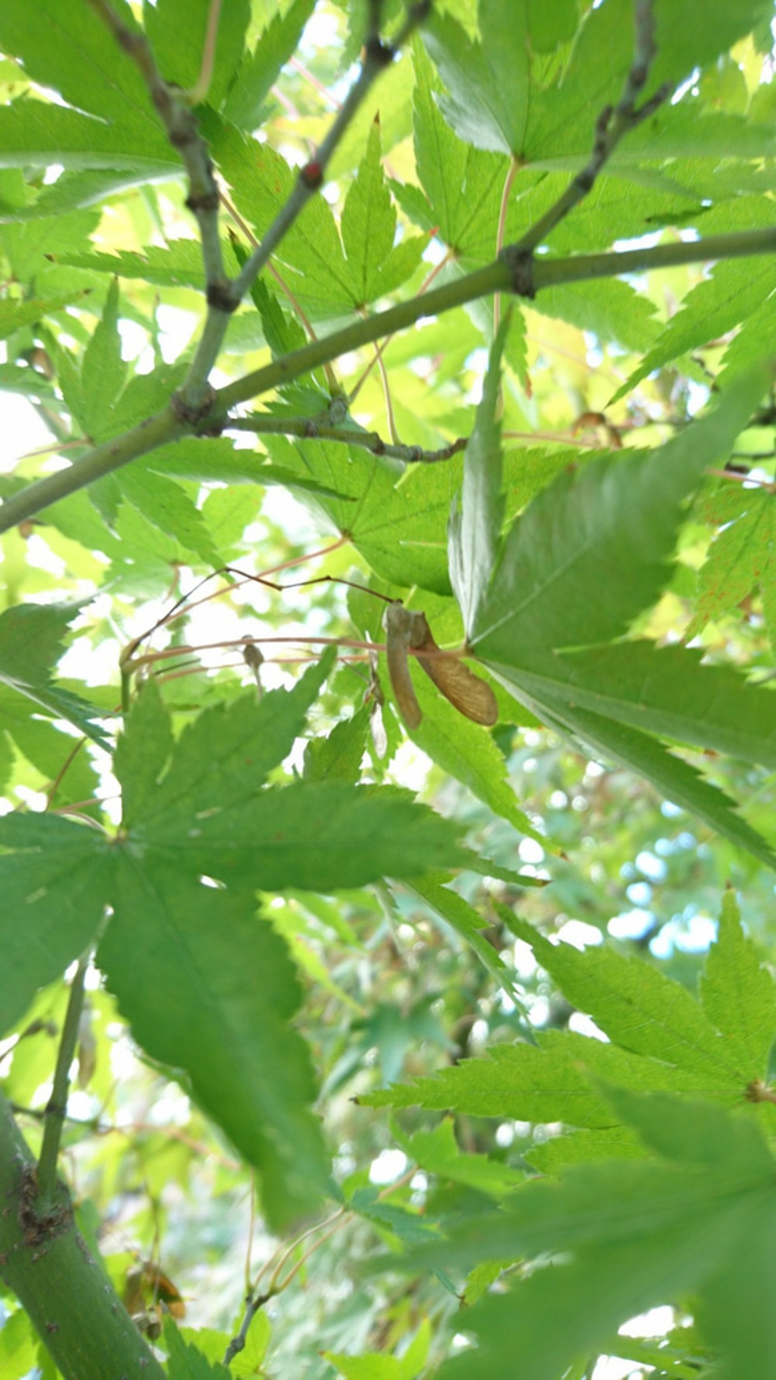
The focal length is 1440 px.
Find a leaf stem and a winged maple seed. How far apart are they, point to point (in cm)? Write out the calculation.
Leaf stem: at (60, 1090), depth ≈ 16.9 cm
Winged maple seed: at (434, 668), depth ≈ 17.3 cm
Gap in the image plane ≈ 6.7 cm
Depth gap = 17.3 - 16.9 = 0.4 cm
Distance = √(gap in the image plane² + depth gap²) = √(6.7² + 0.4²) = 6.7 cm
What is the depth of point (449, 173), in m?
0.196
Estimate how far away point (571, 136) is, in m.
0.170
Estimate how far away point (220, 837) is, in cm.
14.3
